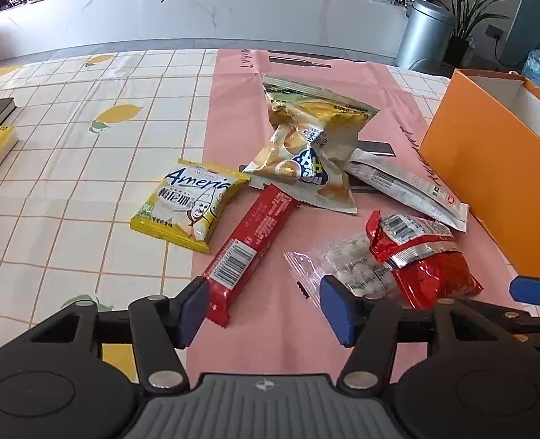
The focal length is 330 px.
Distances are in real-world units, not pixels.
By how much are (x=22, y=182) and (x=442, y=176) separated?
45.3 cm

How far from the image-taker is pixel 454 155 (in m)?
0.32

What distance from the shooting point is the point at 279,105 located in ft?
0.88

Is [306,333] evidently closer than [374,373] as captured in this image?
No

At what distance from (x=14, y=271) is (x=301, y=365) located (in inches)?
9.14

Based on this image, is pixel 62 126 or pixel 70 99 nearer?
pixel 62 126

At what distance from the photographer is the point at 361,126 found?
28.0 centimetres

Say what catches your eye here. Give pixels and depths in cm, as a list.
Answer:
- red bar [252,249]: 23.5 cm
- pink mat [263,334]: 21.1 cm

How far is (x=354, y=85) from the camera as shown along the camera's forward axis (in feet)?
1.43

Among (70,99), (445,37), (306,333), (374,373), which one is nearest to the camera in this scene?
(374,373)

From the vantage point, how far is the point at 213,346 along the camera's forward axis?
202mm

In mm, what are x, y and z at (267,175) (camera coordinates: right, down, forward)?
(-2, -38, 287)

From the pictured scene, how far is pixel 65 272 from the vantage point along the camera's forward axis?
0.22m

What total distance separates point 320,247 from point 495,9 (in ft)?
8.22

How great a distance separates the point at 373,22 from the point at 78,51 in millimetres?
1563

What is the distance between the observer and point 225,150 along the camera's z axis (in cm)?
32.5

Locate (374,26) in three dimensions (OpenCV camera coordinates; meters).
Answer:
(0.567, -1.029, 1.508)

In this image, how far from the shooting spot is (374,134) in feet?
1.23
